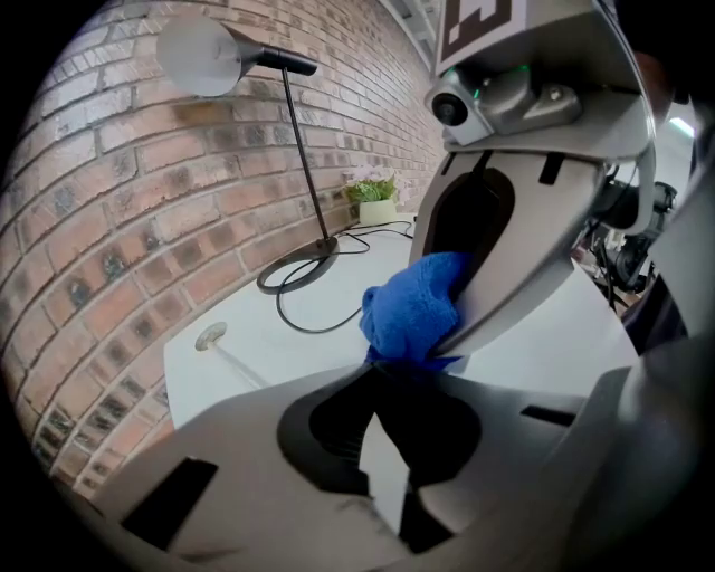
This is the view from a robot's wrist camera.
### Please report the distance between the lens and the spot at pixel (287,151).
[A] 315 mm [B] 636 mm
A

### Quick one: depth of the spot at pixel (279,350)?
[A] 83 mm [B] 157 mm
B

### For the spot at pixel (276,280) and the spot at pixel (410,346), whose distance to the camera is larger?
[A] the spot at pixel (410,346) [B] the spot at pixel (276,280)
B

